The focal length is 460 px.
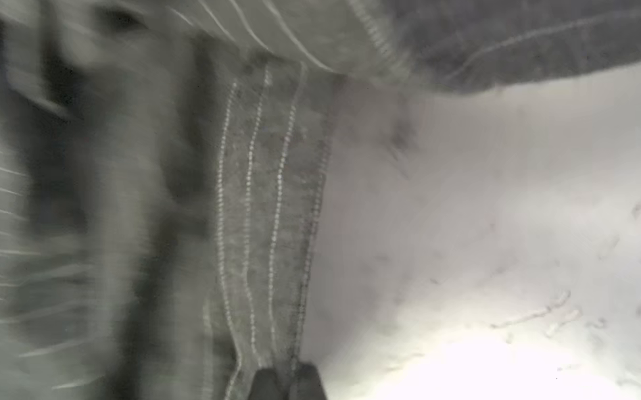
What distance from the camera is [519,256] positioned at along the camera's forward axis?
125mm

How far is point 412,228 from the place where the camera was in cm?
13.9

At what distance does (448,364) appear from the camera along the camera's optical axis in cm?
13.7

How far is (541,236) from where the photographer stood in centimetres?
12.3

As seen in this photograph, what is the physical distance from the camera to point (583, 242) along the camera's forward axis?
4.65 inches

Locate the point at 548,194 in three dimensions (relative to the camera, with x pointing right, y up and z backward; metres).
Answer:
(0.056, 0.002, -0.121)

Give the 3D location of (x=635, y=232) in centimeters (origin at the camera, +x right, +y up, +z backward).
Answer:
(7.1, -0.6, -11.3)

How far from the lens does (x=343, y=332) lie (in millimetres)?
153

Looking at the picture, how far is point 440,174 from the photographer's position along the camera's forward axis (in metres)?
0.13

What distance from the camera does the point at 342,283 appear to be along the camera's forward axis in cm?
15.2

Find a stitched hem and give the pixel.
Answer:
(266, 193)

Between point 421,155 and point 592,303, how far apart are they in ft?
0.17
